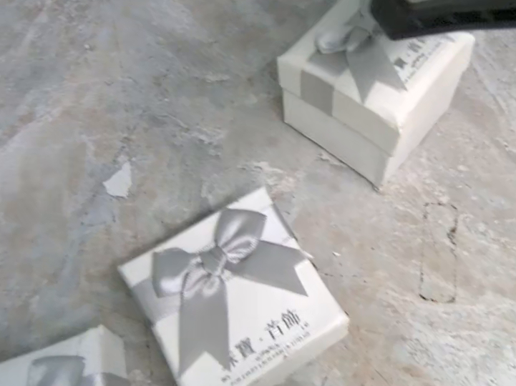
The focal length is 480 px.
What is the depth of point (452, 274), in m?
0.26
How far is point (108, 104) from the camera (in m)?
0.29
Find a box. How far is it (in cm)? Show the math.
Location: (235, 299)
Endpoints: (162, 350), (313, 265)
Apparent size = √((313 - 162)² + (350 - 265)²) = 173 px
Actual size ≈ 7.0 cm
Distance = focal length · actual size / apparent size = 480 · 7.0 / 173 = 19.4 cm
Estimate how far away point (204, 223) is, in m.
0.22
